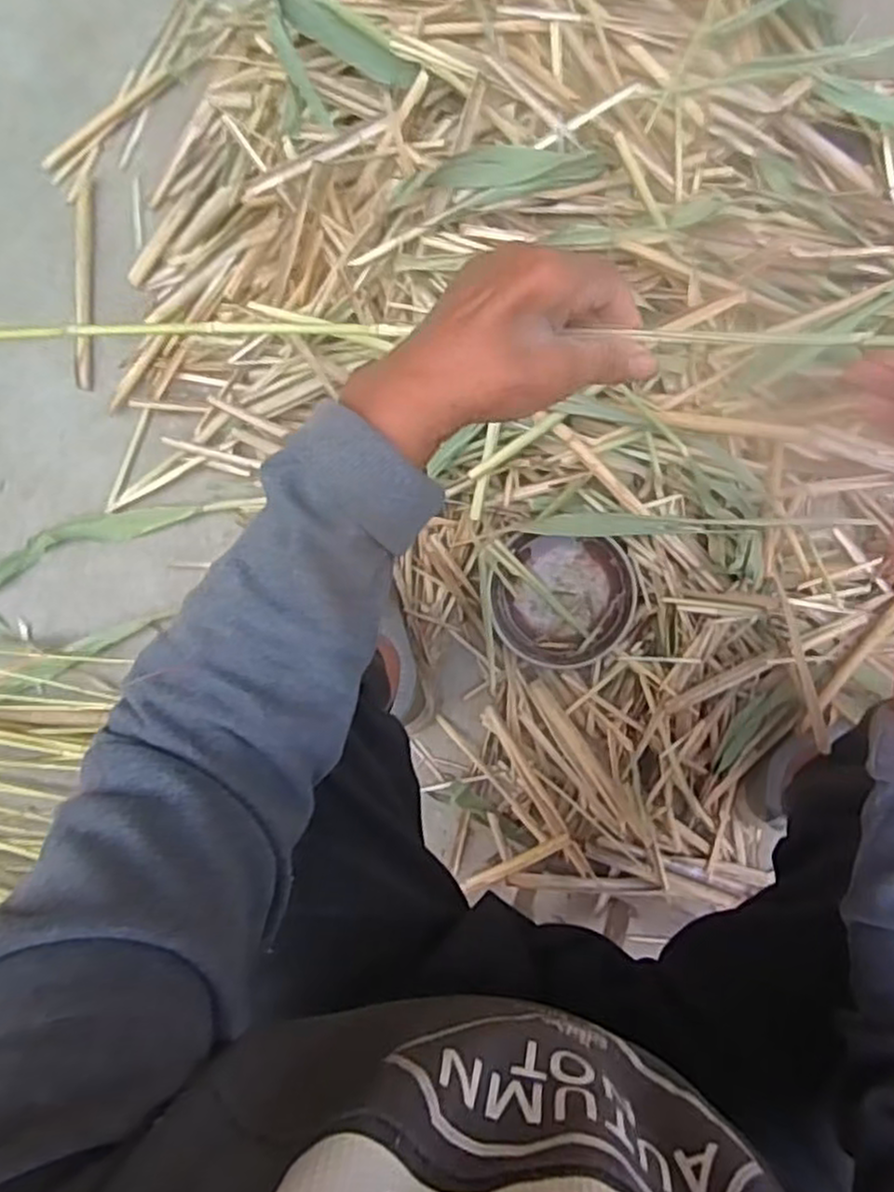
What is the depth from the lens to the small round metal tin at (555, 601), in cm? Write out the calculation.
Edges: (490, 601), (635, 601)
True size across the view ~ 16.6 cm
Size in pixels = 635 - 490 = 145 px
Focal length ~ 730 px
Depth = focal length * true size / size in pixels = 730 * 16.6 / 145 = 83.6 cm
